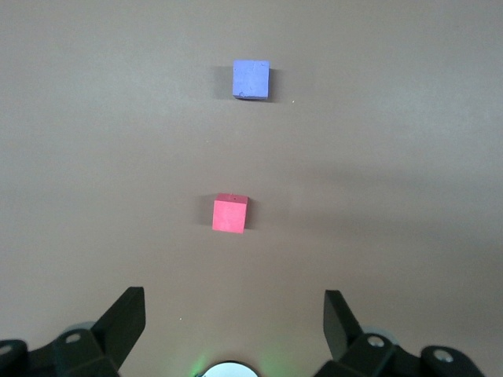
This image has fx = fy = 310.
Best lateral move for the gripper to line up with the pink cube seen at (x=229, y=208): left.
Vertical direction in the photo, the pink cube seen at (x=229, y=208) to the purple-blue cube seen at (x=250, y=82): up.
